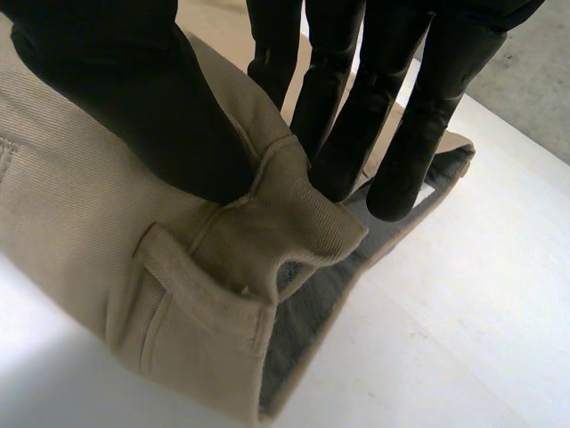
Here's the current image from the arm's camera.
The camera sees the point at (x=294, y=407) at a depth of 14.1 cm.
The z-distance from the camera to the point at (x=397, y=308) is 18.7 cm.
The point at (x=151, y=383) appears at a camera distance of 13.0 cm.
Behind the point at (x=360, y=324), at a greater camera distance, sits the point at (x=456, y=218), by 10.2 cm.
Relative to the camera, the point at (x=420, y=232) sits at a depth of 24.2 cm.
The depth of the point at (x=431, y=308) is 19.6 cm.
